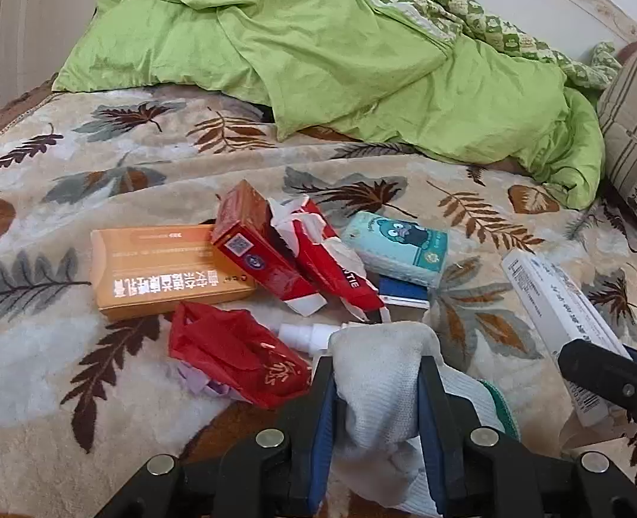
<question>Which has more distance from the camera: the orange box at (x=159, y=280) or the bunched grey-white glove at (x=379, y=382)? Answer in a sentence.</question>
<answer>Of the bunched grey-white glove at (x=379, y=382) and the orange box at (x=159, y=280), the camera is farther from the orange box.</answer>
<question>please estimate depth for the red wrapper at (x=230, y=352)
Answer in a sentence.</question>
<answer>From the viewpoint of this photo, the red wrapper at (x=230, y=352) is 17.1 cm away.</answer>
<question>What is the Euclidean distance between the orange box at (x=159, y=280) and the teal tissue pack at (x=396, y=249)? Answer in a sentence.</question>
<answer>The orange box at (x=159, y=280) and the teal tissue pack at (x=396, y=249) sit about 15.5 cm from each other.</answer>
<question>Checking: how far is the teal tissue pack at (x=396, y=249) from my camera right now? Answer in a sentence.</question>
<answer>The depth of the teal tissue pack at (x=396, y=249) is 24.6 cm.</answer>
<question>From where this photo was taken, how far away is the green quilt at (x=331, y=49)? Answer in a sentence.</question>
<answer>The distance from the camera to the green quilt at (x=331, y=49) comes out to 47.3 cm.</answer>
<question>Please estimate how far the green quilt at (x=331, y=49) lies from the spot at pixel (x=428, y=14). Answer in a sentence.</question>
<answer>Measured point to point, the green quilt at (x=331, y=49) and the spot at pixel (x=428, y=14) are 23.5 cm apart.</answer>
